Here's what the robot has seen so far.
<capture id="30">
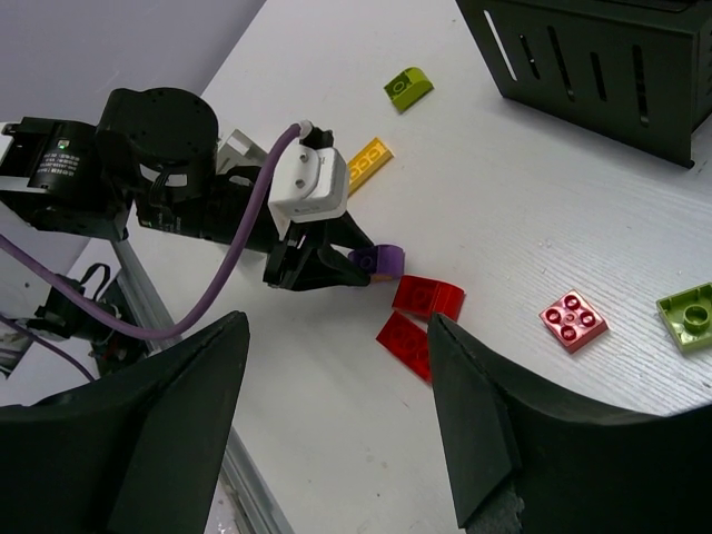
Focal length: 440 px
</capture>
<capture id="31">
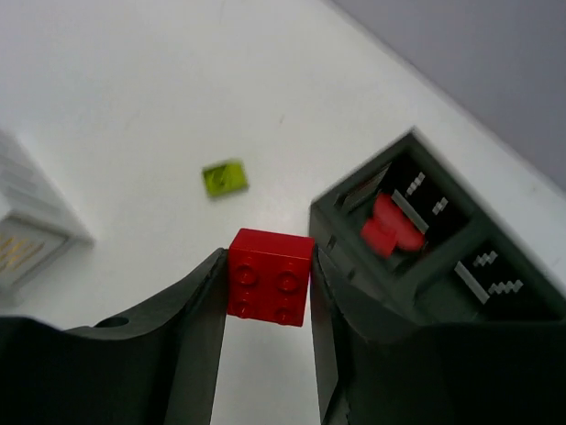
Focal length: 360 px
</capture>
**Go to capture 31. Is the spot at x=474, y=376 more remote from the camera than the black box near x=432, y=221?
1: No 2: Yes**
1

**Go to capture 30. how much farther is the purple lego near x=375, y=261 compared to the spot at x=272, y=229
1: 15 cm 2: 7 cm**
2

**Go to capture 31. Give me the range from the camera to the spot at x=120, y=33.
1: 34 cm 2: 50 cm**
2

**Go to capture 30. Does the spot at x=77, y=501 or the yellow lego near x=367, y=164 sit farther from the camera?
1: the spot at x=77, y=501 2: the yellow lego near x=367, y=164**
2

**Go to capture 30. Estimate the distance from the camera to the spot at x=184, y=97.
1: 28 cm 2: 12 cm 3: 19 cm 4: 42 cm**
1

